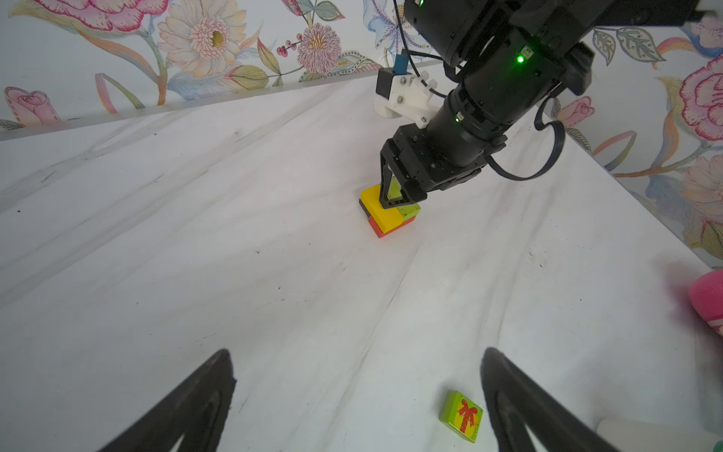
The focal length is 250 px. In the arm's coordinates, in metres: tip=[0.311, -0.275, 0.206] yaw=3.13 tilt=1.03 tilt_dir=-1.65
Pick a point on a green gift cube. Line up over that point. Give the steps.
Green gift cube: pixel (460, 416)
Where the gripper would land: (332, 381)
Gap right in the picture ≈ 0.122 m
Gap up in the picture ≈ -0.029 m
Picture right, in the arm's axes = (cos(yaw), sin(yaw)) = (cos(3.13), sin(3.13)) = (-1.000, 0.012)
Picture up, in the arm's axes = (-sin(yaw), cos(yaw)) = (-0.012, -1.000)
Move = gap right · picture right + gap up · picture up = 0.122 · (-1.000, 0.012) + (-0.029) · (-0.012, -1.000) = (-0.122, 0.030) m
New position = tip + move = (0.311, -0.275) + (-0.122, 0.030) = (0.189, -0.245) m
Distance to move = √((-0.122)² + 0.030²) = 0.126 m
Lined up to begin with (within 0.02 m)? 0.126 ≥ 0.02, so no
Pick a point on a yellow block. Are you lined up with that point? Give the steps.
Yellow block: pixel (388, 217)
Where the gripper would land: (332, 381)
Gap right in the picture ≈ 0.063 m
Gap up in the picture ≈ 0.171 m
Picture right, in the arm's axes = (cos(yaw), sin(yaw)) = (cos(3.13), sin(3.13)) = (-1.000, 0.012)
Picture up, in the arm's axes = (-sin(yaw), cos(yaw)) = (-0.012, -1.000)
Move = gap right · picture right + gap up · picture up = 0.063 · (-1.000, 0.012) + 0.171 · (-0.012, -1.000) = (-0.065, -0.170) m
New position = tip + move = (0.311, -0.275) + (-0.065, -0.170) = (0.246, -0.445) m
Distance to move = √((-0.065)² + (-0.170)²) = 0.182 m
Lined up (within 0.02 m)? 0.182 ≥ 0.02, so no
